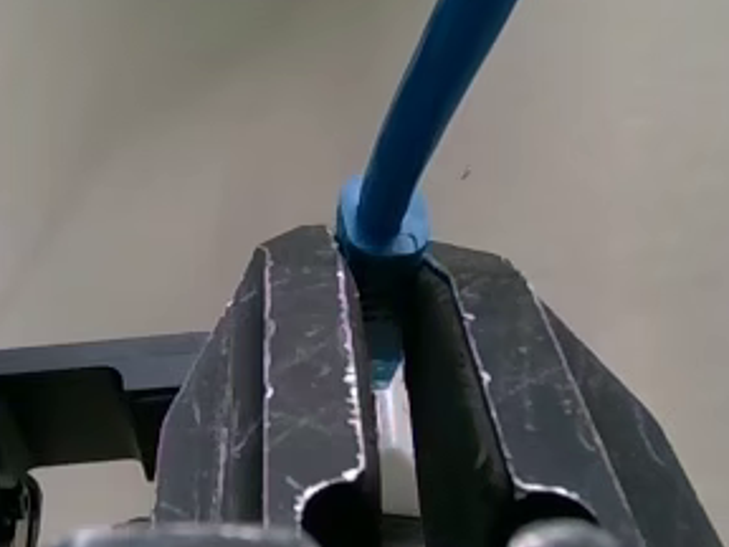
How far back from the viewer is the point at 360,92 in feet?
0.646

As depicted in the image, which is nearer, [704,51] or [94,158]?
[704,51]

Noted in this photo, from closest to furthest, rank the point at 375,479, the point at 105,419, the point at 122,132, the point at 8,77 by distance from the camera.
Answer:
the point at 375,479, the point at 105,419, the point at 122,132, the point at 8,77

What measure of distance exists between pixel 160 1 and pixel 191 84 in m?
0.033

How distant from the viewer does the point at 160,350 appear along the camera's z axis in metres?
0.146

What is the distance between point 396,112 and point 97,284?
0.157m

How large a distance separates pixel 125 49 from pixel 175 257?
70 mm

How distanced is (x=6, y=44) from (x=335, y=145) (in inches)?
5.70

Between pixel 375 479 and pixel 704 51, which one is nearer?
pixel 375 479

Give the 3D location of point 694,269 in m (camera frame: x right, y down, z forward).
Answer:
(0.046, -0.001, 0.145)

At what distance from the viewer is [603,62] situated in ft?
0.544

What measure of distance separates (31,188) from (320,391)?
8.06 inches

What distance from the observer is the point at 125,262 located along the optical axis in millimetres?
222

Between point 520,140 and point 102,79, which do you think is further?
point 102,79

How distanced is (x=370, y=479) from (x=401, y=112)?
0.103ft

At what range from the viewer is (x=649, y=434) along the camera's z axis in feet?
0.242

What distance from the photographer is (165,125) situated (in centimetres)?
23.0

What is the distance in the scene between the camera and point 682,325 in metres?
0.143

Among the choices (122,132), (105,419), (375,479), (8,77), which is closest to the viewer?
(375,479)

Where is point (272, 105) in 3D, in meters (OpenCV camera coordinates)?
(-0.020, -0.036, 0.211)

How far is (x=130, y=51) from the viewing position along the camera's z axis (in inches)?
9.82

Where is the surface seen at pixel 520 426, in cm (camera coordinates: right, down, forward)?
(1.1, 1.1, 7.1)

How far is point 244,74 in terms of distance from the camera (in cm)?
22.0
